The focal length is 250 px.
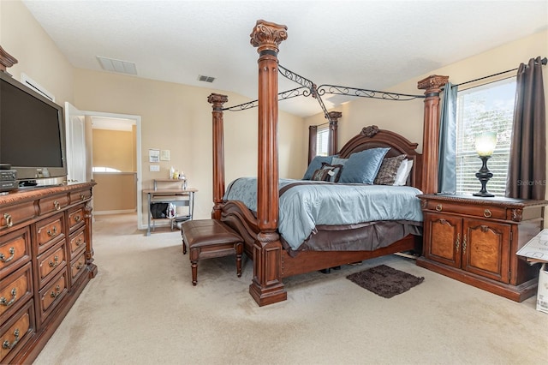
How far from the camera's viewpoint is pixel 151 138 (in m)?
4.84

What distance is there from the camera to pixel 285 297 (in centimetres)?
214

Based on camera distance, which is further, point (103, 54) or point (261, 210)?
point (103, 54)

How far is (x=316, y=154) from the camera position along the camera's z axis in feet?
19.0

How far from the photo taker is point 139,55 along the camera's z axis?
3.71 metres

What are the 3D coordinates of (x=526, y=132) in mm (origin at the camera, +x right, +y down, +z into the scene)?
(2404, -477, 2416)

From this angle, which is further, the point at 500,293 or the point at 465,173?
the point at 465,173

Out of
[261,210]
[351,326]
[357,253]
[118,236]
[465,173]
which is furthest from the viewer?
[118,236]

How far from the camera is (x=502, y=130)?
9.11 feet

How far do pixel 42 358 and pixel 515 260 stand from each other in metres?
3.49

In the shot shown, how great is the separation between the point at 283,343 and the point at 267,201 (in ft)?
3.27

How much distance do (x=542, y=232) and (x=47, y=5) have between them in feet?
17.6

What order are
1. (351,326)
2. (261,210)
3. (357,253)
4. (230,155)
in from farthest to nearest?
(230,155)
(357,253)
(261,210)
(351,326)

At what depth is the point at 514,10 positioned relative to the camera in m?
2.24

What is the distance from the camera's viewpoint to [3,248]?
3.97 ft

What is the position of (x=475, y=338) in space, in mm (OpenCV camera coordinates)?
(1328, 1023, 1669)

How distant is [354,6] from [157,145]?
4.03 meters

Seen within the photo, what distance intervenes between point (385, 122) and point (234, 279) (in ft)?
10.9

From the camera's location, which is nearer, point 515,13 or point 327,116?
point 515,13

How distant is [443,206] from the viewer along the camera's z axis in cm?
272

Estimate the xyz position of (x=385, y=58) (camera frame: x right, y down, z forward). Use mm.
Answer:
(1418, -1570, 3217)

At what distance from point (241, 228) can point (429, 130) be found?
2472 millimetres

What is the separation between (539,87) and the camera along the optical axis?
2361 millimetres
